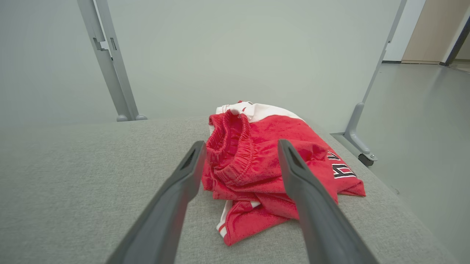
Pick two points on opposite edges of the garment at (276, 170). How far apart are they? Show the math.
Real size ≈ 15.6 cm
Edge pixels: (252, 104), (294, 218)
Apparent size = √((294 - 252)² + (218 - 104)²) = 121 px
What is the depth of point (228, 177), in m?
0.172
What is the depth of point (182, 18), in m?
0.527
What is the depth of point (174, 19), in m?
0.525
